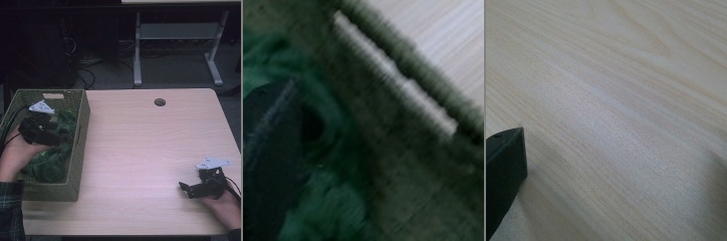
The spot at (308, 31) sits 10.4 inches from the camera.
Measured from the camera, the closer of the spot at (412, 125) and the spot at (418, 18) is the spot at (412, 125).
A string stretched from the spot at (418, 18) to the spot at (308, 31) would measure 3.2 inches.
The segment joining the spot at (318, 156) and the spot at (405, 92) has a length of 2.3 inches.
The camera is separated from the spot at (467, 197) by 9.1 inches.
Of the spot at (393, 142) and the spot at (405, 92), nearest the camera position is the spot at (405, 92).
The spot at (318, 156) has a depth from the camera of 8.8 inches.
